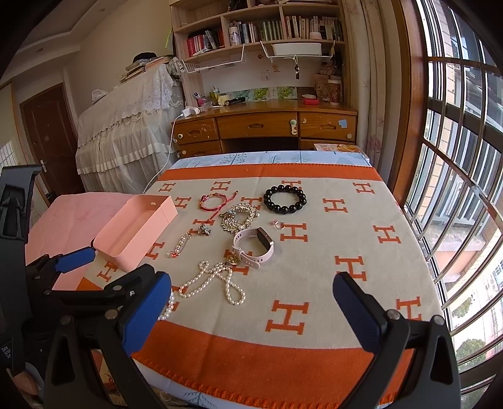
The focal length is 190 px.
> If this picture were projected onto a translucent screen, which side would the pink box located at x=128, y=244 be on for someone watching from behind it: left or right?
right
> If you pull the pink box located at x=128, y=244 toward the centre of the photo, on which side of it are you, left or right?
right
